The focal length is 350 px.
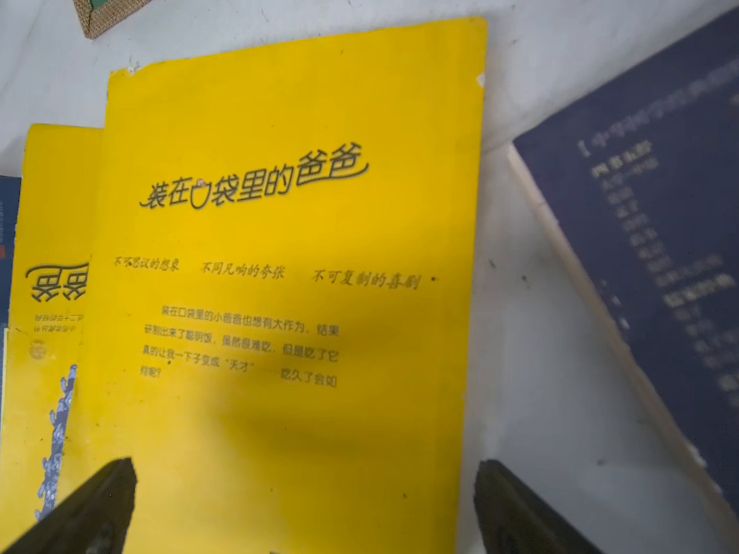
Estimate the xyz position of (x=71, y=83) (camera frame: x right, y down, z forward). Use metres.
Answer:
(-0.227, -0.139, 0.230)

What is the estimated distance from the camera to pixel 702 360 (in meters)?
0.082

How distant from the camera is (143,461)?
0.110 meters

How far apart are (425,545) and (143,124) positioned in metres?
0.161

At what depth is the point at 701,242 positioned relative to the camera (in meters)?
0.084

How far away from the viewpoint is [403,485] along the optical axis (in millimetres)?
98

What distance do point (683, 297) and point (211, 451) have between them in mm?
126

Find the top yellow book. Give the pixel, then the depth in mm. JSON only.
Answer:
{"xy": [294, 237], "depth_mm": 107}

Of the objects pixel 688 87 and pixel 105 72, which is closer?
pixel 688 87

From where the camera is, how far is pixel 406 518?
0.321 ft

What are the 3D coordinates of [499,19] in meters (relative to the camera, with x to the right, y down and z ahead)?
(0.039, -0.075, 0.119)

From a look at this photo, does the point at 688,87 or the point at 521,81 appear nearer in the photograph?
the point at 688,87

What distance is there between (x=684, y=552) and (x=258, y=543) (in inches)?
4.14

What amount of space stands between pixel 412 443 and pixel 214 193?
96 millimetres

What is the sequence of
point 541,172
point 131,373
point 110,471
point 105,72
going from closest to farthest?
point 110,471 < point 541,172 < point 131,373 < point 105,72

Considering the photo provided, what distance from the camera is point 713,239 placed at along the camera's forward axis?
0.083 metres

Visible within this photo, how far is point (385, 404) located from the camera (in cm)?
9.9

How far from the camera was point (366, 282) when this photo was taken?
0.103m
